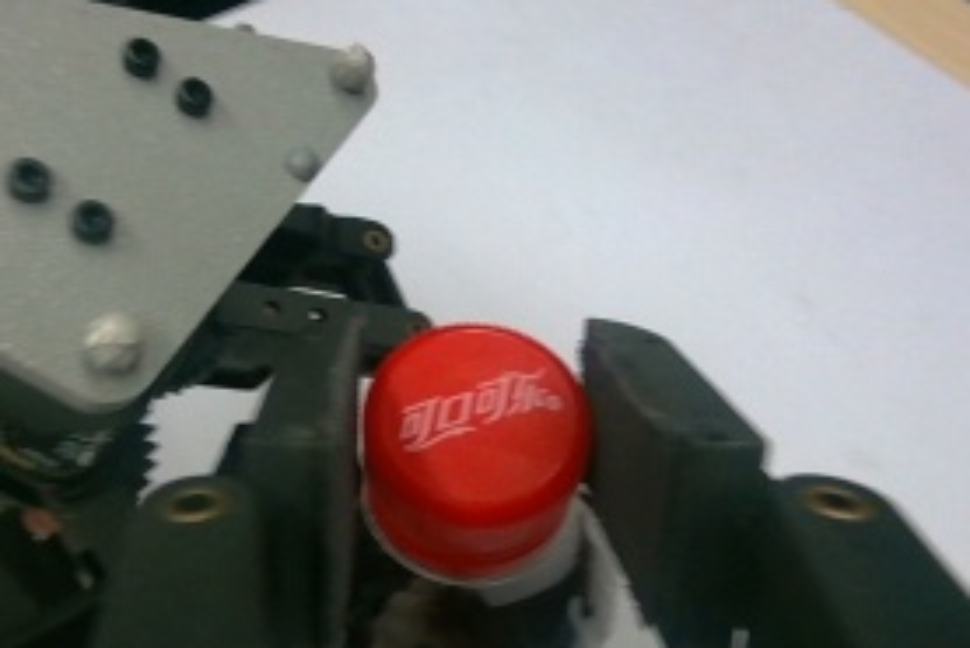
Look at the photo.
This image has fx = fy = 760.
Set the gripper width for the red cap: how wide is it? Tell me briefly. The breadth of the red cap is about 1.1 in.
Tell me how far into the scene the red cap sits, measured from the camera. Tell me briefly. From the lens, the red cap is about 3.7 in away.
